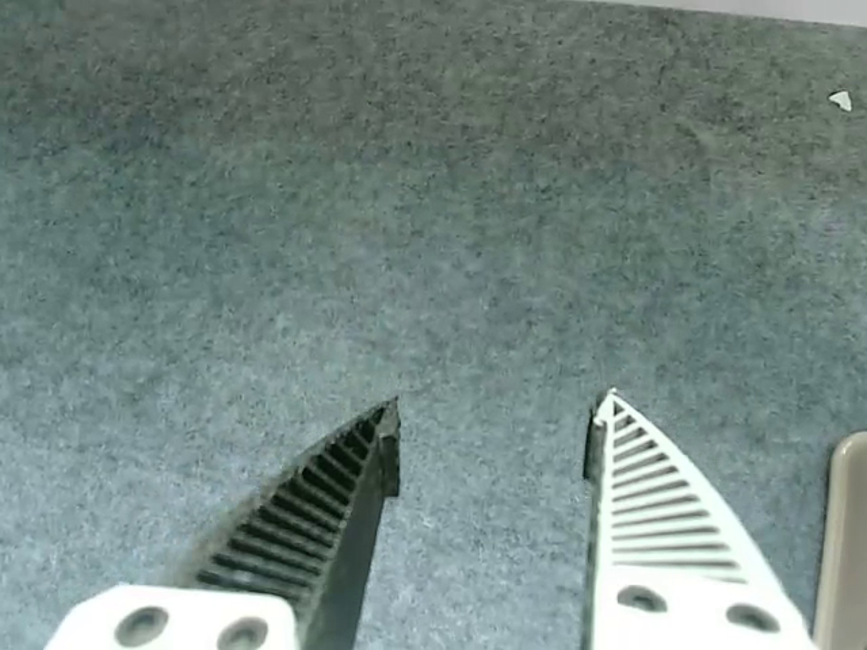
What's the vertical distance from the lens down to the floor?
11.4 inches

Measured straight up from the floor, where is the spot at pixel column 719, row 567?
7.8 inches

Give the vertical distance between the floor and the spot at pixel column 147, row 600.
8.4 inches

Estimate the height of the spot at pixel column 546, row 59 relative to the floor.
0.0 inches

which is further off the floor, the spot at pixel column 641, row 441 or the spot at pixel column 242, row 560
the spot at pixel column 242, row 560

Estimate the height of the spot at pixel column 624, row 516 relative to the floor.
7.5 inches

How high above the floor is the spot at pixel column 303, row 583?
7.9 inches

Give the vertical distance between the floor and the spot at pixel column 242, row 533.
7.7 inches

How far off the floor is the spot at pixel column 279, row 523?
7.6 inches

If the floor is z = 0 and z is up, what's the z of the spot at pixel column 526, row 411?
0.0 inches

